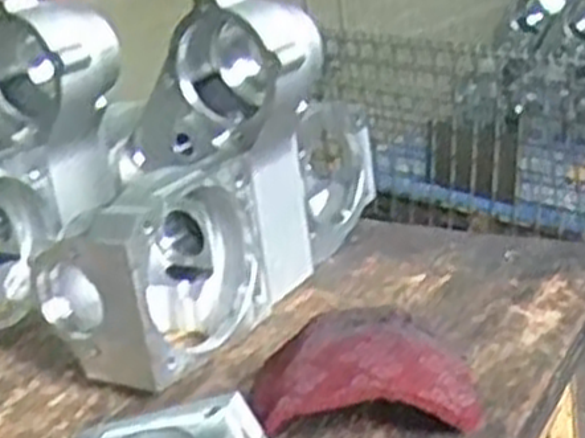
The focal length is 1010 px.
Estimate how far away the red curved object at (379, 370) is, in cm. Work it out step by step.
Endpoints: (248, 397), (478, 392)
Physical size ≈ 20.1 cm
Size in the image = √((478 - 248)² + (397 - 392)²) = 230 px
Distance = focal length × physical size / size in the image = 1010 × 20.1 / 230 = 88.3 cm
